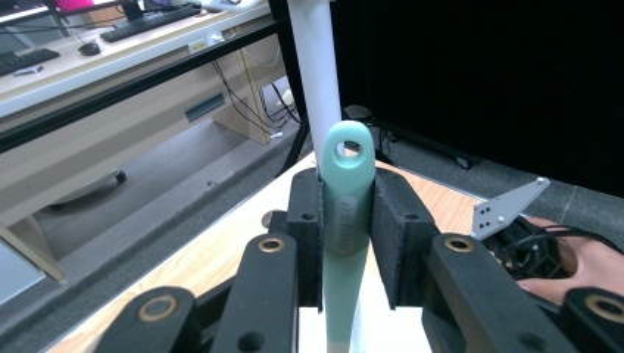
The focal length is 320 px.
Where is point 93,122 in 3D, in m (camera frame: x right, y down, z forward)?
(-0.845, -0.209, 1.225)

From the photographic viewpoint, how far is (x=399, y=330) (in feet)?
1.337

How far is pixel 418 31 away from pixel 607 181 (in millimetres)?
855

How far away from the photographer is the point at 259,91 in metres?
1.744

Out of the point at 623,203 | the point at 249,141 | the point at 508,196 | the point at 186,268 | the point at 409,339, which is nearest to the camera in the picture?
the point at 508,196

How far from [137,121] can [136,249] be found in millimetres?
562

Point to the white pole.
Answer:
[315, 72]

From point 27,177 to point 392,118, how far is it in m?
1.549

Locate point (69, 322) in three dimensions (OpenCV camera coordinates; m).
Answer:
(-0.905, 0.546, 1.183)

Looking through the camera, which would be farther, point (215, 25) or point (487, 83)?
point (215, 25)

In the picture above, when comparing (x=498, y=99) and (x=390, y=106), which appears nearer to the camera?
(x=498, y=99)

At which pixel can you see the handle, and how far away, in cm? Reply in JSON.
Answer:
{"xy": [343, 211], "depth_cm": 10.7}

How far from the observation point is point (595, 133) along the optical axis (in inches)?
40.74

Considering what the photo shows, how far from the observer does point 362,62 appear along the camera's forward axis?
60.73 inches

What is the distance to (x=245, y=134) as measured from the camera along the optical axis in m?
1.979

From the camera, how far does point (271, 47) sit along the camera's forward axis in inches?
65.81

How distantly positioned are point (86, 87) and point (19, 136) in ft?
1.325

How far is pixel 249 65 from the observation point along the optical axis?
1.619 meters

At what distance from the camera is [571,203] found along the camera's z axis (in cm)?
126.6
